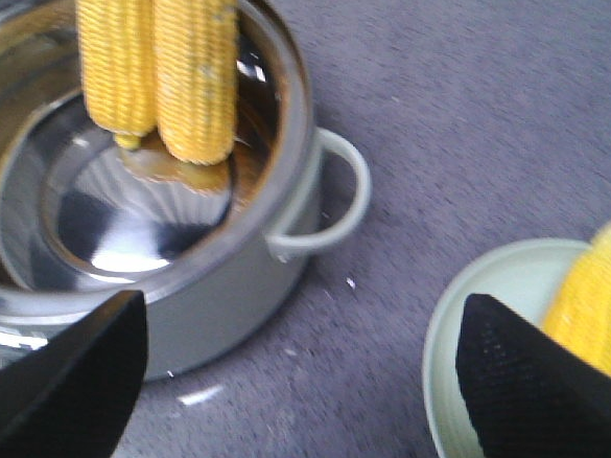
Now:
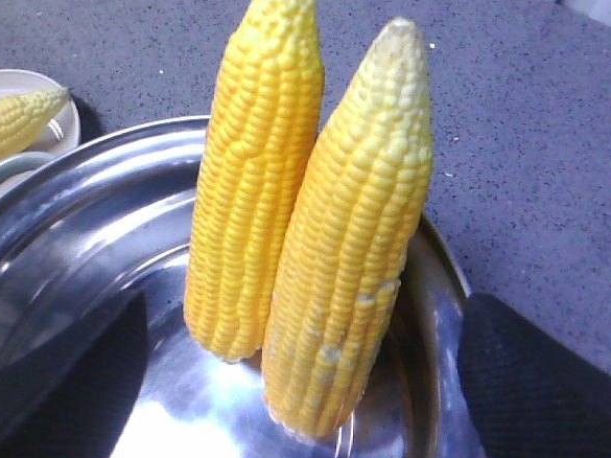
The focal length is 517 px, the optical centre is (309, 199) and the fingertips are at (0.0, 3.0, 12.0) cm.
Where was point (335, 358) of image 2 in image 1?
[209, 75]
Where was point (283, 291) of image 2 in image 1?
[162, 37]
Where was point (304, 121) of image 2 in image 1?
out of view
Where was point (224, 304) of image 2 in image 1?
[120, 77]
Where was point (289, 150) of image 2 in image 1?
out of view
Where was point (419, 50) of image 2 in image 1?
out of view
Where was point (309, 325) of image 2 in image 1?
[187, 49]
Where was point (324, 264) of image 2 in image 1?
out of view
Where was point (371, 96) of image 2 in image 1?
out of view
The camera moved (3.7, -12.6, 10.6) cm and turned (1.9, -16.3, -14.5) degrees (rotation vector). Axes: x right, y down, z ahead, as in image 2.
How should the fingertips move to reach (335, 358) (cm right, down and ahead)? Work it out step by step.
Same point in image 1: (209, 75)
Lens distortion: small
Without the rotation = (209, 75) rotated by (-1.9, 16.3, 14.5) degrees = (388, 91)
Disparity in y = 91 - 358 = -267 px
Pixels from centre = 91 - 199 = -108 px
Depth = (focal length * move down - pixels from centre * move ahead) / disparity = (517 * (-12.6) - (-108) * 10.6) / (-267) = (-6514.2 - (-1144.8)) / (-267) = -5369.4 / (-267) = 20.1 cm
Right of the camera = (x - centre x) * depth / focal length = (335 - 309) * 20.1 / 517 = 1.0 cm
Down from the camera = (y - centre y) * depth / focal length = (358 - 199) * 20.1 / 517 = 6.2 cm
Offset = (right, down, depth) - fingertips = (1.0, 6.2, 20.1) - (0.0, 3.0, 12.0) = (1.0, 3.2, 8.1) cm
Is that point where the fingertips would close? no
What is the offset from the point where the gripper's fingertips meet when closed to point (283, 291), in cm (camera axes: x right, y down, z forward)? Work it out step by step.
Same point in image 1: (162, 37)
Lens distortion: small
Without the rotation = (162, 37) rotated by (-1.9, 16.3, 14.5) degrees = (353, 48)
Disparity in y = 48 - 291 = -243 px
Pixels from centre = 48 - 199 = -151 px
Depth = (focal length * move down - pixels from centre * move ahead) / disparity = (517 * (-12.6) - (-151) * 10.6) / (-243) = (-6514.2 - (-1600.6)) / (-243) = -4913.6 / (-243) = 20.2 cm
Right of the camera = (x - centre x) * depth / focal length = (283 - 309) * 20.2 / 517 = -1.0 cm
Down from the camera = (y - centre y) * depth / focal length = (291 - 199) * 20.2 / 517 = 3.6 cm
Offset = (right, down, depth) - fingertips = (-1.0, 3.6, 20.2) - (0.0, 3.0, 12.0) = (-1.0, 0.6, 8.2) cm
Is that point where the fingertips would close? no
